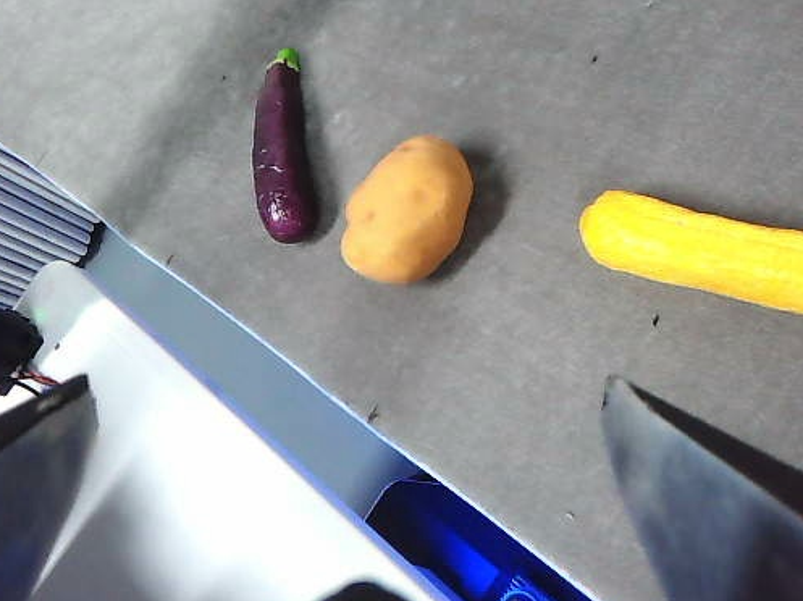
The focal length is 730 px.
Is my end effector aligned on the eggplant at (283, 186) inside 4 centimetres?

no

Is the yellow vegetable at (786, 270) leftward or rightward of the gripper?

right

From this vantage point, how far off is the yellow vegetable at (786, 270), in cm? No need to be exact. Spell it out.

thirty-one centimetres

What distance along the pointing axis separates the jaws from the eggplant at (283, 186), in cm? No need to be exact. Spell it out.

thirty-four centimetres

